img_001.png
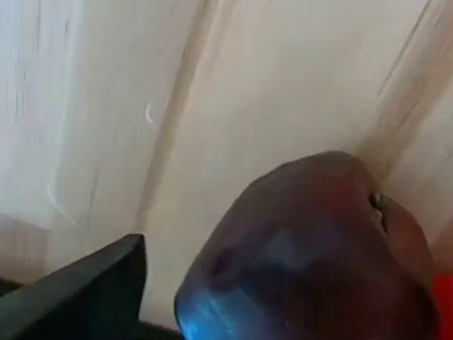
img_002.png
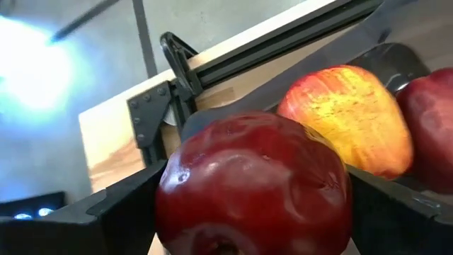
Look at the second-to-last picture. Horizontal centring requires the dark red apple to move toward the left.
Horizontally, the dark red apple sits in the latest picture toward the right.
